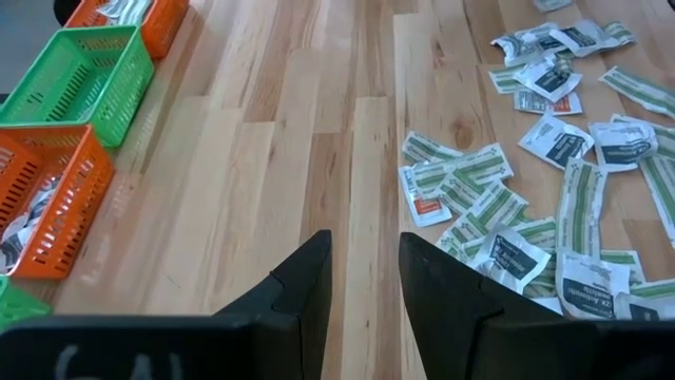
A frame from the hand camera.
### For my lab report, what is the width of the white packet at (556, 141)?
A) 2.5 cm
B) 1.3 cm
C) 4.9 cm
C

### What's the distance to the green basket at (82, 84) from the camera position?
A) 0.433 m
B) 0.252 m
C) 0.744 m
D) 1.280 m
A

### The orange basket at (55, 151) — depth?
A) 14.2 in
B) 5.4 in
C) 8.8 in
A

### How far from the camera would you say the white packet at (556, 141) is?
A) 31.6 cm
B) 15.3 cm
A

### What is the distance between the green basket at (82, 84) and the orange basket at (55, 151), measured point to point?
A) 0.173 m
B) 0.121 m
B

